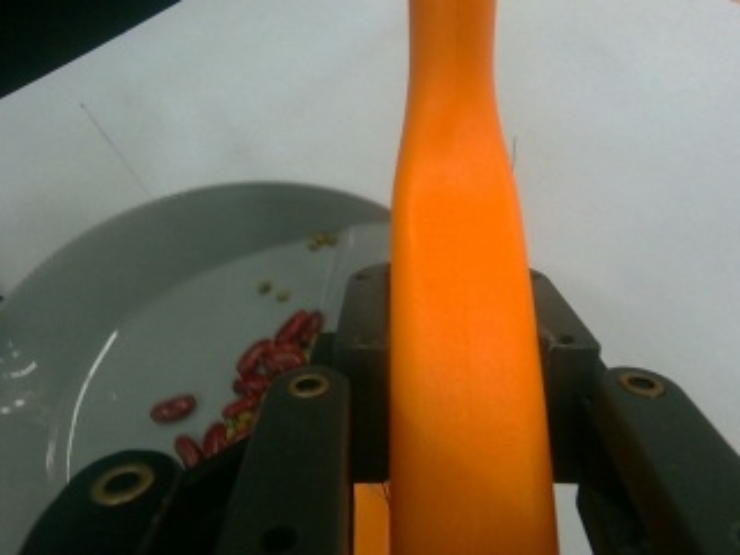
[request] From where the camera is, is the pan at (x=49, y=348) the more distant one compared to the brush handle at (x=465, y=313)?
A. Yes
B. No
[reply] A
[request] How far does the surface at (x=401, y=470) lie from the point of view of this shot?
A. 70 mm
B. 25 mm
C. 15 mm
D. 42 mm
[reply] A
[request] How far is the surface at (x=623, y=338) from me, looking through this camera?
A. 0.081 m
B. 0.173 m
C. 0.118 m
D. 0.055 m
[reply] B
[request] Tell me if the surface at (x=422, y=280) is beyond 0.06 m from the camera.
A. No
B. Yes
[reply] B
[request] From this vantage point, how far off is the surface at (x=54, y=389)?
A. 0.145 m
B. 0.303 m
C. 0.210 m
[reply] C
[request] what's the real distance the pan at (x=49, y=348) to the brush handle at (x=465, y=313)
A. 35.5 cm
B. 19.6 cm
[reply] B
